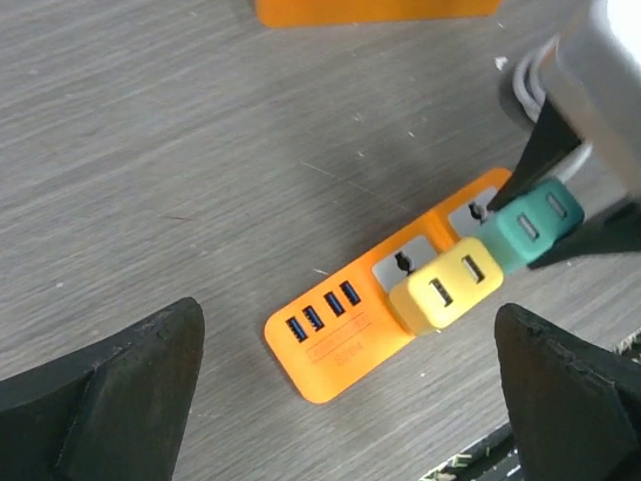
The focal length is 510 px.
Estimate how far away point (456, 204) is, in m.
0.266
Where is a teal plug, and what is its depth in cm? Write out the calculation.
Pixel: (540, 217)
Edges: (491, 253), (571, 196)
Size in pixels = √((571 − 491)² + (253 − 196)²) = 98 px
True size ≈ 4.5 cm
Distance from the camera = focal length × true size ÷ size in pixels = 510 × 4.5 ÷ 98 = 23.4 cm
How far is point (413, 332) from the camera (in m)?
0.250
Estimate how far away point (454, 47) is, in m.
0.322
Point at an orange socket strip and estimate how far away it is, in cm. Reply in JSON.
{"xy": [326, 356], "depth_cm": 24.5}
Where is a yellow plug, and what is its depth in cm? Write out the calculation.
Pixel: (454, 282)
Edges: (401, 320), (491, 256)
Size in pixels = √((491 − 401)² + (320 − 256)²) = 110 px
True size ≈ 4.8 cm
Distance from the camera = focal length × true size ÷ size in pixels = 510 × 4.8 ÷ 110 = 22.3 cm
